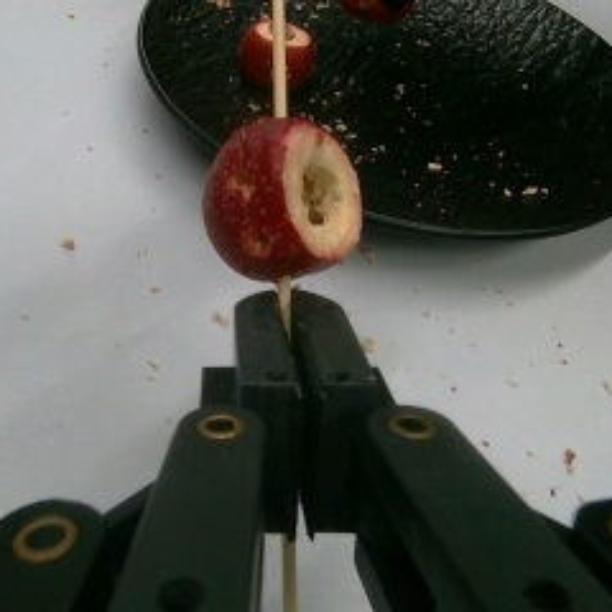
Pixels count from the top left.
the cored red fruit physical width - 2.4cm.
